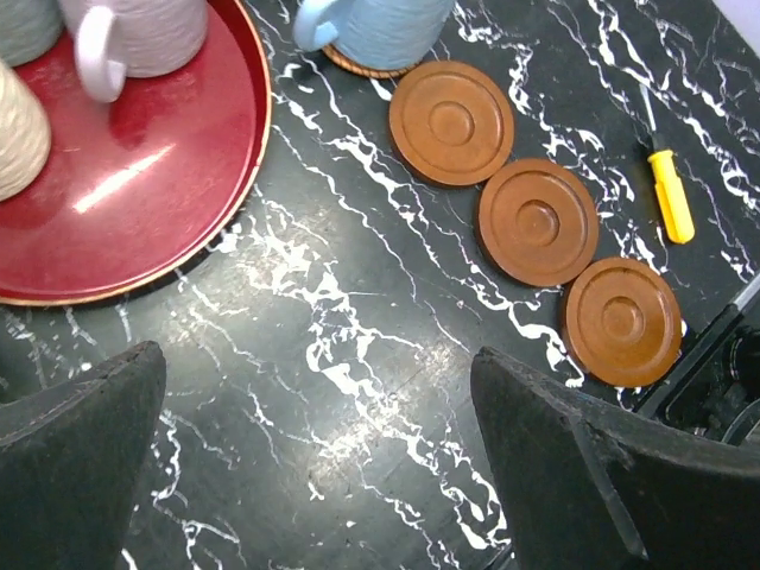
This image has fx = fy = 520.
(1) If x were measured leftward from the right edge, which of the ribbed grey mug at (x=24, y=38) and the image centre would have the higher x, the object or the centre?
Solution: the object
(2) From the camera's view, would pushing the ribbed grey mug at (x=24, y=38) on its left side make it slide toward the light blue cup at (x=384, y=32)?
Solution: yes
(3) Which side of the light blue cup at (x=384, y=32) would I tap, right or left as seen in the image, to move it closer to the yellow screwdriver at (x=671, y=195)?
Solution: left
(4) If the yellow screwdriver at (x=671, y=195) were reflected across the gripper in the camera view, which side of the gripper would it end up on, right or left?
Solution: left
